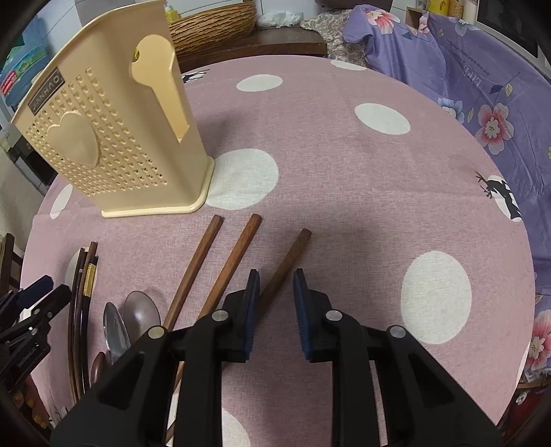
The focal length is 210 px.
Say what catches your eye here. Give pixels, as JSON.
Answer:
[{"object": "purple floral cloth", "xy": [482, 86]}]

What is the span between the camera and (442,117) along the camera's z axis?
8.31 inches

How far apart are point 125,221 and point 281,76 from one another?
0.987ft

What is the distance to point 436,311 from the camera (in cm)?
10.4

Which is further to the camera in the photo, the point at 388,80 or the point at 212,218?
the point at 388,80

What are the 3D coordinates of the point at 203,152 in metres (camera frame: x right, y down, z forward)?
(-0.063, -0.060, 0.169)

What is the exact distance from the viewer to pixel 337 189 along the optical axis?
16.0 cm

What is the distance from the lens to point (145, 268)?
0.141 metres

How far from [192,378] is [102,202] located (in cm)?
19.1

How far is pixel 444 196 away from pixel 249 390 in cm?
21.6

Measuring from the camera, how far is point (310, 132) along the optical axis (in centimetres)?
19.8

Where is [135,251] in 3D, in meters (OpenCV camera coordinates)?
(-0.119, 0.025, 0.149)

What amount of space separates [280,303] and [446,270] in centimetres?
12.5

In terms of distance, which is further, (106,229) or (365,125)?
(365,125)

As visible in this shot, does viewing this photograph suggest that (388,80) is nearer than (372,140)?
No

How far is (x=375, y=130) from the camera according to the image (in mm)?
195

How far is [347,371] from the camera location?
0.048 m

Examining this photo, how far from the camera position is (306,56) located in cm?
33.6
